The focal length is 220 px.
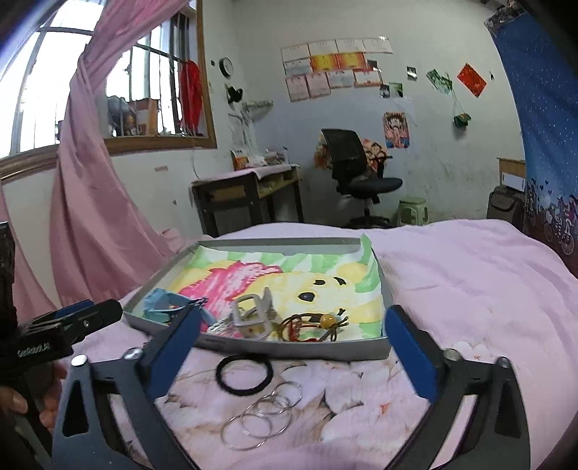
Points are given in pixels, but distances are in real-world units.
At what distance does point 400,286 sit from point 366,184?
4.808ft

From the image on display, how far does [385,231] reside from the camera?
57.8cm

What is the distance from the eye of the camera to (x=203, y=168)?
1.27m

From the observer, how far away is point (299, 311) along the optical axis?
27.7 cm

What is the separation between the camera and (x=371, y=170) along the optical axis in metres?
1.97

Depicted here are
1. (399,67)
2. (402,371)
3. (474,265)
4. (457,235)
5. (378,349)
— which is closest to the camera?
(402,371)

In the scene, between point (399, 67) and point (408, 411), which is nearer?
point (408, 411)

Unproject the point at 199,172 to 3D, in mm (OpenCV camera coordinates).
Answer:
(-552, -432, 1221)

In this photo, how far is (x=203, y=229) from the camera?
1.24m

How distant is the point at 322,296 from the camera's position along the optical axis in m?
0.30

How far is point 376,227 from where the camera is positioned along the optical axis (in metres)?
1.88

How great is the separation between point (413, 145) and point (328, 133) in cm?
88.6

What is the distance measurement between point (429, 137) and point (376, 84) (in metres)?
0.74

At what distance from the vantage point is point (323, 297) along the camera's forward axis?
302 millimetres

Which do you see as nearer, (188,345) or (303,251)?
(188,345)

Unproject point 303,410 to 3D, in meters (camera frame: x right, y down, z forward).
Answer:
(0.011, 0.141, 0.149)

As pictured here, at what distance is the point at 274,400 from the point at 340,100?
229.0cm

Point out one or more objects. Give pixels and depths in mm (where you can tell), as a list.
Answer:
- black hair tie [244,373]
- grey tray [384,289]: 258 mm
